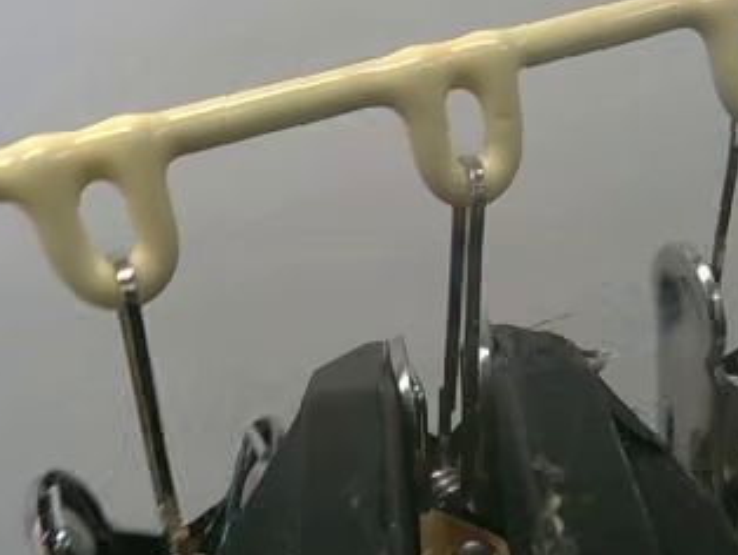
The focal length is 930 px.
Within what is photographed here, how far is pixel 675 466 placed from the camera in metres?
0.075

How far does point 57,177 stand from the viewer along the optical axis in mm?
93

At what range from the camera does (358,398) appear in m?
0.090

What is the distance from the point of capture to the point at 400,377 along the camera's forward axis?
0.098m

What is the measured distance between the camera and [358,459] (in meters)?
0.078

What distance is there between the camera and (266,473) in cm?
8.1

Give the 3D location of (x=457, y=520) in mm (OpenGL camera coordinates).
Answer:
(10, -27, -104)

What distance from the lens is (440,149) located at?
102 millimetres

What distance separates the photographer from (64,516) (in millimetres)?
108

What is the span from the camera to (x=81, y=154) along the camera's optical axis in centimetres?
9.3

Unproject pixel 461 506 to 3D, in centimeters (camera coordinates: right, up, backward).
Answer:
(1.1, -2.6, -10.4)
